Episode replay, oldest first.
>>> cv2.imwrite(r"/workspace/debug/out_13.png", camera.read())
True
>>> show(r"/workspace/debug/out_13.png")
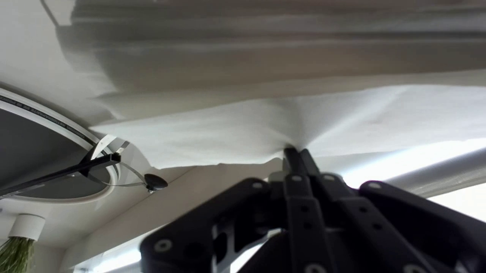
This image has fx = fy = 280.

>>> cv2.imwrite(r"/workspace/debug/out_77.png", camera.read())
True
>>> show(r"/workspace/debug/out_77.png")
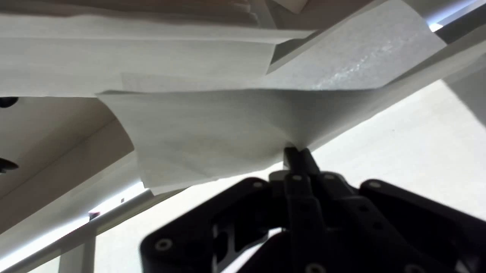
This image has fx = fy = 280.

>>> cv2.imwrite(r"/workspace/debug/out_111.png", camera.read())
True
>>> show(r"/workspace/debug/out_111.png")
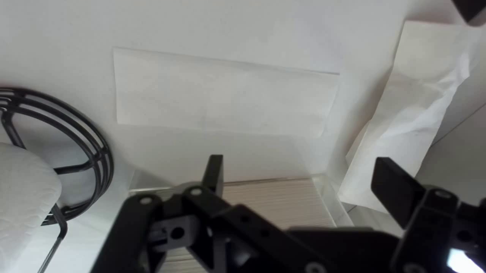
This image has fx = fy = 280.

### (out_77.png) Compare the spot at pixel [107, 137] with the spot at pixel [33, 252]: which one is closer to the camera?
spot at pixel [107, 137]

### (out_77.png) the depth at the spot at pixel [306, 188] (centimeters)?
11.9

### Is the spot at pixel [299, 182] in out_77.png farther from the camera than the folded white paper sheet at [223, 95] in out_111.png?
No

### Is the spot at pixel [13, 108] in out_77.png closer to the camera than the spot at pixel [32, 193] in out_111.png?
No

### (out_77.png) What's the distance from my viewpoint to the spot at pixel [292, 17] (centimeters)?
39.3

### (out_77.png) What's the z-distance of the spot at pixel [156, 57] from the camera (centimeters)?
23.7

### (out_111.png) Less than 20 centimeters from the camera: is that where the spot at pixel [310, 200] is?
No

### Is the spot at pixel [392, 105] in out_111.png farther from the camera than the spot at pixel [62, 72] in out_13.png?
No

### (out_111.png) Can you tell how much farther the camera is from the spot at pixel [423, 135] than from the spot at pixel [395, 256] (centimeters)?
24.2

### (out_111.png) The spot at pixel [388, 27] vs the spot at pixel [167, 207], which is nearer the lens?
spot at pixel [167, 207]

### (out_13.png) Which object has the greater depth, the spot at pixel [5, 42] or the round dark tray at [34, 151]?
round dark tray at [34, 151]

